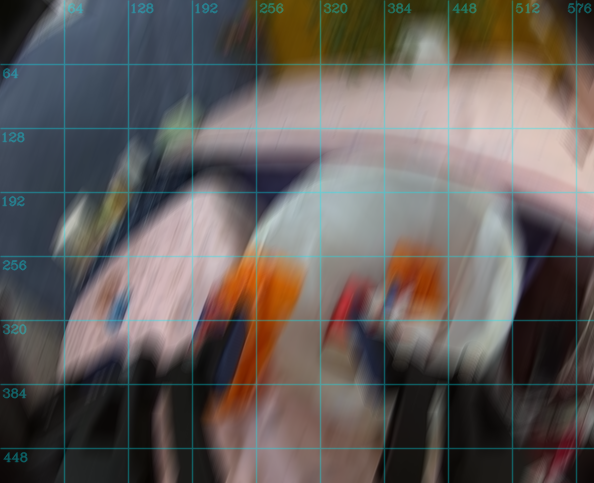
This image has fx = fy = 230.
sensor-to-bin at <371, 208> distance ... 28.9cm
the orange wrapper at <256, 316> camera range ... 14.2cm
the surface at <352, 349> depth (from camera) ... 28.9cm
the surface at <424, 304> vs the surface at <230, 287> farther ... The surface at <424, 304>
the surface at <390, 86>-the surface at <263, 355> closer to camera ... The surface at <263, 355>
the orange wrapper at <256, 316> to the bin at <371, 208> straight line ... 21.5cm
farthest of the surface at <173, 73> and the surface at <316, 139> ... The surface at <173, 73>
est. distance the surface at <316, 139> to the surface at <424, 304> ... 28.7cm
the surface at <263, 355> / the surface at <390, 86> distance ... 53.1cm
